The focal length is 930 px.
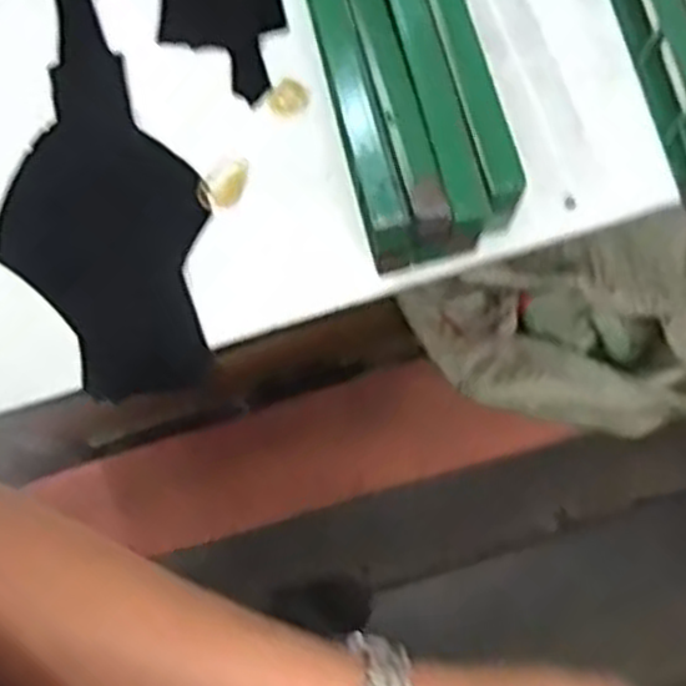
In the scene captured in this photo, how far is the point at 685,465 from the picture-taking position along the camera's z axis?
1501mm

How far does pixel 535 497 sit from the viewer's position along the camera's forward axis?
1464mm

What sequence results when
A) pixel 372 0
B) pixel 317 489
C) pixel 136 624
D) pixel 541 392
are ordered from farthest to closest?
1. pixel 317 489
2. pixel 541 392
3. pixel 372 0
4. pixel 136 624

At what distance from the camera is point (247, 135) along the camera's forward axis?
3.051 ft

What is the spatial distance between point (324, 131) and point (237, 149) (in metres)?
0.088

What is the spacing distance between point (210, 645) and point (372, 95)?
2.005 feet

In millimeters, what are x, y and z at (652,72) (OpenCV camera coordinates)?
(295, -257, 880)

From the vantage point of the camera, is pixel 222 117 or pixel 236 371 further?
pixel 236 371

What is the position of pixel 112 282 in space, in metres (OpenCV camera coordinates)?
(-0.217, -0.058, 0.884)

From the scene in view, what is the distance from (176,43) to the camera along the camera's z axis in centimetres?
93.8

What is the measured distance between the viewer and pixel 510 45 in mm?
954

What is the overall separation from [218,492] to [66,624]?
1106 millimetres

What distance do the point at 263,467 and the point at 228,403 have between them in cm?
13.5

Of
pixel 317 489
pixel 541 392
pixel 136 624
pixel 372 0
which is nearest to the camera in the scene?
pixel 136 624

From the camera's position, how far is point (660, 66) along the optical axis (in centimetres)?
87.4

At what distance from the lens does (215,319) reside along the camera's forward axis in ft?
2.885

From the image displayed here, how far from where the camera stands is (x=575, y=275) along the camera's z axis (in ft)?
3.448

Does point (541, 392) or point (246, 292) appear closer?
point (246, 292)

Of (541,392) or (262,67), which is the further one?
(541,392)

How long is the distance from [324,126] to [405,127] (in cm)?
10.5

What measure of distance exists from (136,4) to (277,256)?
0.309 meters

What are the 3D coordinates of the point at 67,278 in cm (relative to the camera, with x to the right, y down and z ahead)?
(-26.0, -6.1, 88.9)

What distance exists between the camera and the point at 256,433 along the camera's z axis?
1479 millimetres
